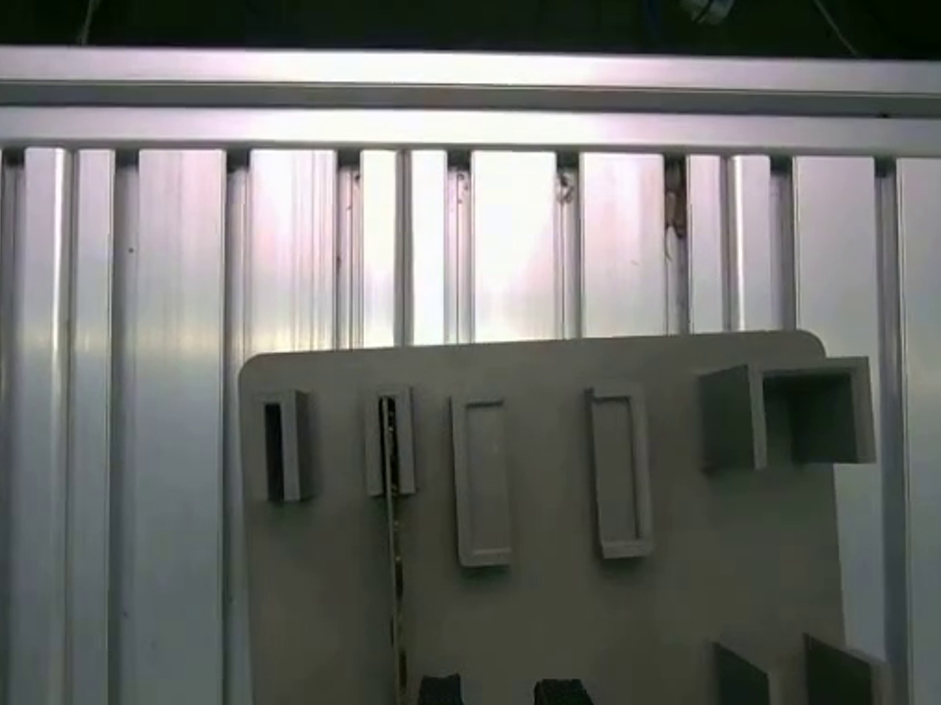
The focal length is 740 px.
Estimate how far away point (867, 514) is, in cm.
26.5
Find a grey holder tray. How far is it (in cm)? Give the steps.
Location: (615, 505)
Opposite edges: (251, 611), (839, 583)
Size in the image = sqrt((839 - 251)^2 + (611 - 583)^2) = 589 px
Physical size ≈ 20.5 cm
Depth = focal length * physical size / size in the image = 740 * 20.5 / 589 = 25.8 cm
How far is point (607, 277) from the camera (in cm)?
26.5
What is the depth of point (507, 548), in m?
0.24
